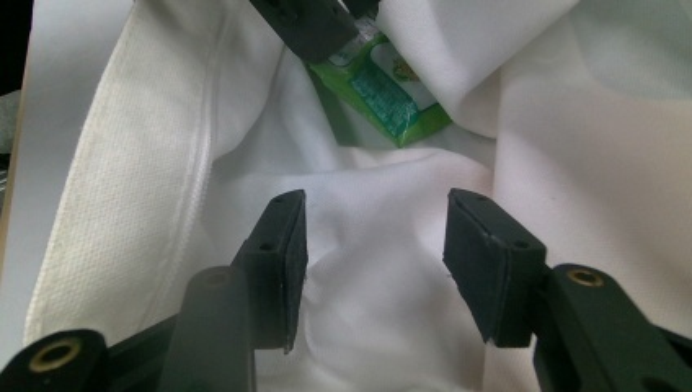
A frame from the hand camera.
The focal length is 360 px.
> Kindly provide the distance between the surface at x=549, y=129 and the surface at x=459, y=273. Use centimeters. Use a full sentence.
A string stretched from the surface at x=549, y=129 to the surface at x=459, y=273 would measure 7.6 centimetres.
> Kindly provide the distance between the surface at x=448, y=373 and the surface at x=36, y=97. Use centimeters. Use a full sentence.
A string stretched from the surface at x=448, y=373 to the surface at x=36, y=97 would measure 29.4 centimetres.
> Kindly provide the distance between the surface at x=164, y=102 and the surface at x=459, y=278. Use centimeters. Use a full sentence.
A string stretched from the surface at x=164, y=102 to the surface at x=459, y=278 would measure 9.9 centimetres.
